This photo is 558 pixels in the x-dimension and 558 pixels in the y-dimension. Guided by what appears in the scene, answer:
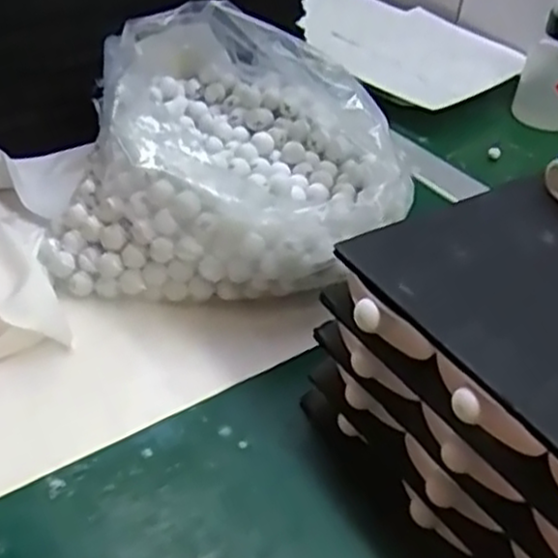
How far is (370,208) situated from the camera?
1.390ft

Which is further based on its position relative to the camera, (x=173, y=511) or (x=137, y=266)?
(x=137, y=266)

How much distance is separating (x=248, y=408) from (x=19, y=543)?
13.7 cm

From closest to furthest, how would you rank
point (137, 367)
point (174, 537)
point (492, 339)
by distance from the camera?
point (492, 339)
point (174, 537)
point (137, 367)

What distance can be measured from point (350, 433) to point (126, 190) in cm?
20.3

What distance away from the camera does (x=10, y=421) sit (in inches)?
15.16

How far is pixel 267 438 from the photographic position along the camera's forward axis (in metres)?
0.402

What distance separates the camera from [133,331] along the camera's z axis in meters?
0.455

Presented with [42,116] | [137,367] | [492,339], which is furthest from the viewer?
[42,116]

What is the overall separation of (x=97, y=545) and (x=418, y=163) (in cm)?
43.3

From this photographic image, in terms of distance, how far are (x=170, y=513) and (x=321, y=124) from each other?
1.020ft

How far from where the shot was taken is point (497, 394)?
0.942ft

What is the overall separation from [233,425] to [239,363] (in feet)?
0.155

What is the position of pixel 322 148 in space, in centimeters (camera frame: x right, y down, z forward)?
(3.1, -9.4, 53.4)

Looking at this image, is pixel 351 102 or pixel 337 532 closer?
pixel 337 532

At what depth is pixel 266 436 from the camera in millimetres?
403

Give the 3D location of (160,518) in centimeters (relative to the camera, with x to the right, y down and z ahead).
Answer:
(-5.8, 11.6, 35.8)

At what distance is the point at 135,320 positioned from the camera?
1.519 feet

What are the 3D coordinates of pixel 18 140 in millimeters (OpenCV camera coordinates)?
(-203, -108, 562)

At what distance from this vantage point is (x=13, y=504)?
354 mm

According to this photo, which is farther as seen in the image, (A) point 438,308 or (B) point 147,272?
(B) point 147,272

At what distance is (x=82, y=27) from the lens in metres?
0.552

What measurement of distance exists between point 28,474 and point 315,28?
2.036ft
